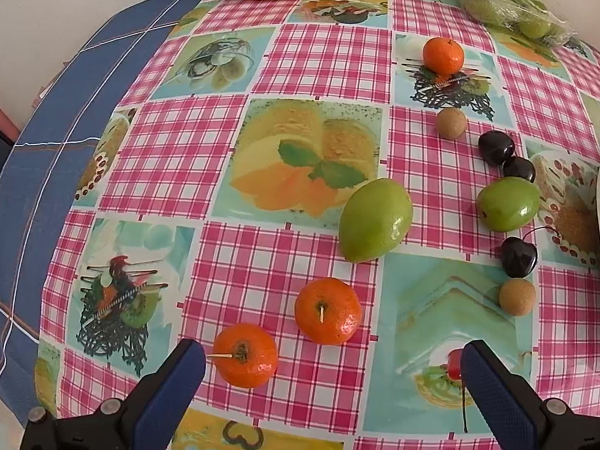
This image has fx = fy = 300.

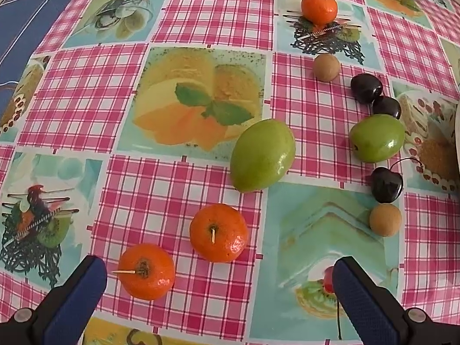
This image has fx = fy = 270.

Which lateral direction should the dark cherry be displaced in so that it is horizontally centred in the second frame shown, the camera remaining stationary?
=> left
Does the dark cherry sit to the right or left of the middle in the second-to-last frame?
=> right
